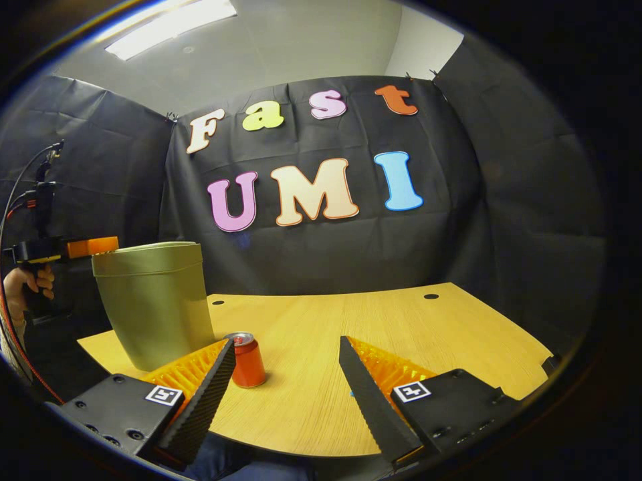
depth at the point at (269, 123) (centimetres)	92.8
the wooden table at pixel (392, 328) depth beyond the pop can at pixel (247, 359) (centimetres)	21.1
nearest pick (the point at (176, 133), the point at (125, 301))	point at (125, 301)
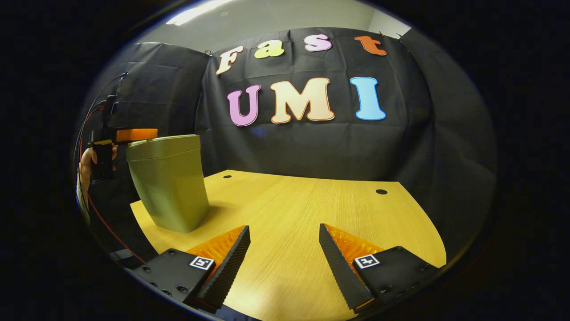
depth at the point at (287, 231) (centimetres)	32.2
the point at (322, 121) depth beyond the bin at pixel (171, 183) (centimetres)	40.9
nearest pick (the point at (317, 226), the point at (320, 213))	point at (317, 226)
